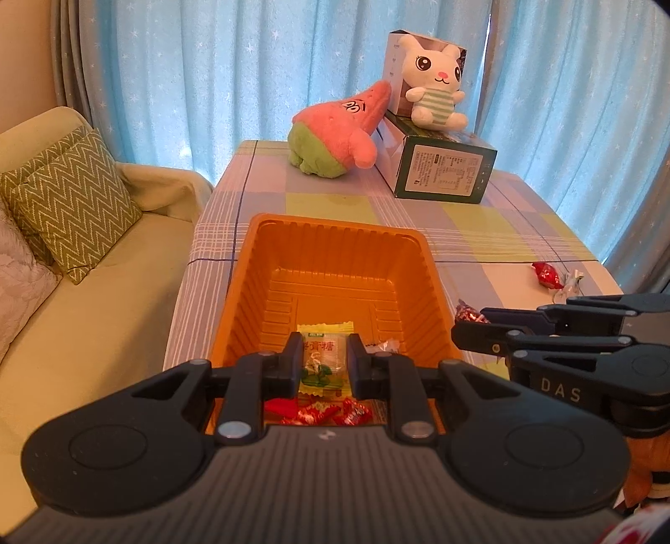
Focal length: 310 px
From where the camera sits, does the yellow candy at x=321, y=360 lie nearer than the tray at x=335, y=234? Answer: Yes.
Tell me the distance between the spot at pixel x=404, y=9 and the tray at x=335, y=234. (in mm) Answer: 720 mm
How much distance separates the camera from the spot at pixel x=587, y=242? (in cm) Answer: Around 88.7 cm.
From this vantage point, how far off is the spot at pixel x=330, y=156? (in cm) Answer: That's 55.3 cm.
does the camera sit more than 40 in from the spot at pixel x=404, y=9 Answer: No.
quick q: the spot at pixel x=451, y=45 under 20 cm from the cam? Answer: No.
